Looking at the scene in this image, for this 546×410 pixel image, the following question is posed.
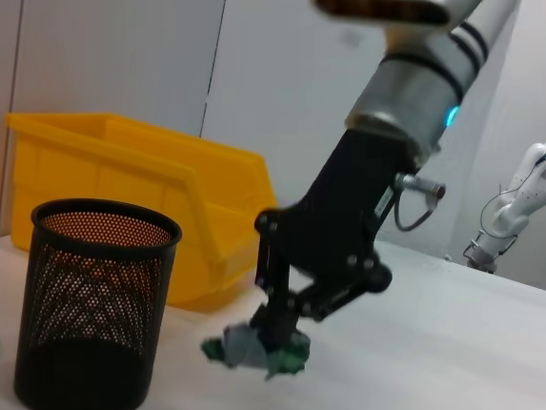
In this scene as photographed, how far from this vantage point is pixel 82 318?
30.7cm

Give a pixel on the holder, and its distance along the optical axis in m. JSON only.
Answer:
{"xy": [92, 305], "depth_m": 0.305}

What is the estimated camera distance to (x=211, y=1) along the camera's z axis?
2.663 ft

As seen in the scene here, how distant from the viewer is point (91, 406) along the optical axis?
31.8 cm

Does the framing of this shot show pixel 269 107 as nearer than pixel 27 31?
No

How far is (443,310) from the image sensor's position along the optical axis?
60.7 centimetres

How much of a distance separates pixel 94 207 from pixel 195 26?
1.626ft

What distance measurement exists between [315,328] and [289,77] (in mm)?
458

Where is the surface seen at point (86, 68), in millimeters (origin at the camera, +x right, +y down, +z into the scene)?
(-193, -142, 598)

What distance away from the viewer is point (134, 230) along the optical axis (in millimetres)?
368

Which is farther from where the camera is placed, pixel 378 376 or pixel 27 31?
pixel 27 31

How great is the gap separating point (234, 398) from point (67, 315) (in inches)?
4.96

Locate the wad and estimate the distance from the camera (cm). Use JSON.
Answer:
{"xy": [253, 348], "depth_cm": 33.1}

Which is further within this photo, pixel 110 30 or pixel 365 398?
pixel 110 30

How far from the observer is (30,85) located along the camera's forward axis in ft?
1.74

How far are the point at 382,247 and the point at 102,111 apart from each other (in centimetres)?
39.7

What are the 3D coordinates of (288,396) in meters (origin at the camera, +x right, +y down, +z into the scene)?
(0.010, 0.127, 0.389)

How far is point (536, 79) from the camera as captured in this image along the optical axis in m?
2.23

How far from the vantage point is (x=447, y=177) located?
0.81 metres
